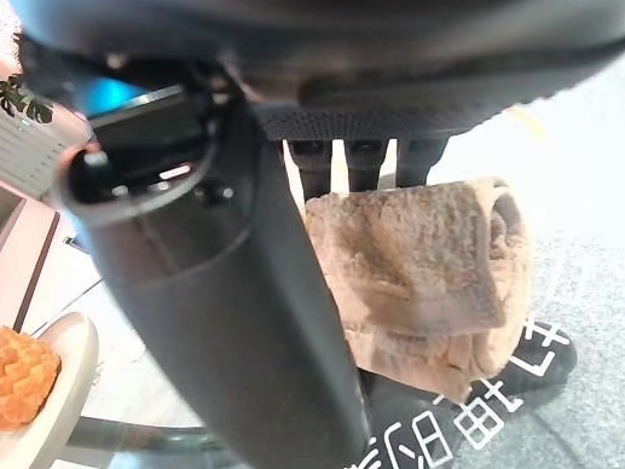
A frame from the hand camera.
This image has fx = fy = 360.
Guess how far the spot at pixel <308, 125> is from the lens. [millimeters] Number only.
70
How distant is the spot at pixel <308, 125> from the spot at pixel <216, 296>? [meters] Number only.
0.036
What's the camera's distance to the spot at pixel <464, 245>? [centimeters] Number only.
10.6
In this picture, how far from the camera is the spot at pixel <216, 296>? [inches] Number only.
2.2
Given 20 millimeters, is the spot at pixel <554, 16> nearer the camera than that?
No.
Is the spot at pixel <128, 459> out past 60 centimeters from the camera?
No.
